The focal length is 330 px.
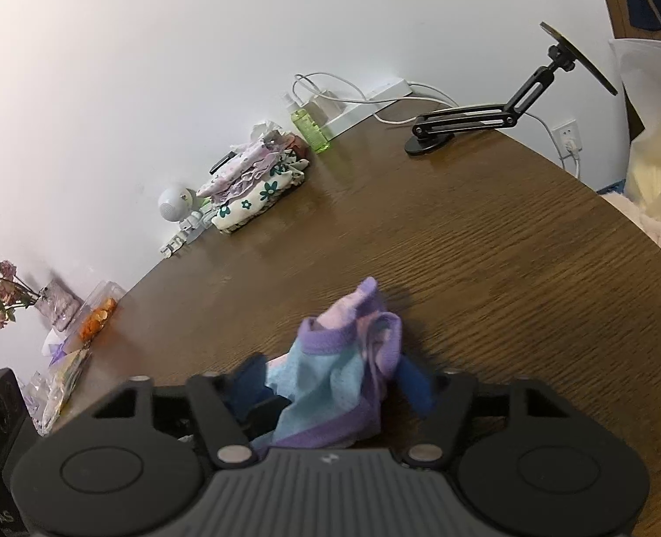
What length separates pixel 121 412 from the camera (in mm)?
68

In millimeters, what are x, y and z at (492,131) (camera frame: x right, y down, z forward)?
(160, -137, 277)

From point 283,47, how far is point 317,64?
0.250 feet

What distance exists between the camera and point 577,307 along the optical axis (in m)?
0.122

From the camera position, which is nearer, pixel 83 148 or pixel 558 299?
pixel 558 299

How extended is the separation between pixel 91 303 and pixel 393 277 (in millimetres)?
1073

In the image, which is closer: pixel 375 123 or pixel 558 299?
pixel 558 299

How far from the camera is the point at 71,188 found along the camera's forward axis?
0.674 meters

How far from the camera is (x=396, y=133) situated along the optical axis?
16.21 inches

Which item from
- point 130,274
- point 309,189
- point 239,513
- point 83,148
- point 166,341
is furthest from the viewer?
point 130,274

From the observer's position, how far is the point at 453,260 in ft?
0.638

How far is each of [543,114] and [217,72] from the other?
69.8cm

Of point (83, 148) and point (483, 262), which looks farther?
point (83, 148)

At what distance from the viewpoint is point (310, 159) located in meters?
0.557

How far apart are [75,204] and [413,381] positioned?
3.221 feet

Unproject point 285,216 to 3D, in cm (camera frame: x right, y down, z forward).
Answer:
(-6.0, -6.8, 42.5)

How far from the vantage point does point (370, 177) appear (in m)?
0.356

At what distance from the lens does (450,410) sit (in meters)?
0.073

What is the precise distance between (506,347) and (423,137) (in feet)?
0.846

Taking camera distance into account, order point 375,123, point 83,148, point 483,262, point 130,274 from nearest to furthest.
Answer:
point 483,262, point 375,123, point 83,148, point 130,274

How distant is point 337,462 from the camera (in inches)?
2.05

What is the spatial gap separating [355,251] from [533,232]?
0.140m

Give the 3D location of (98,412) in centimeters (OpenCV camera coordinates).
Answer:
(-5.8, 3.5, 6.0)
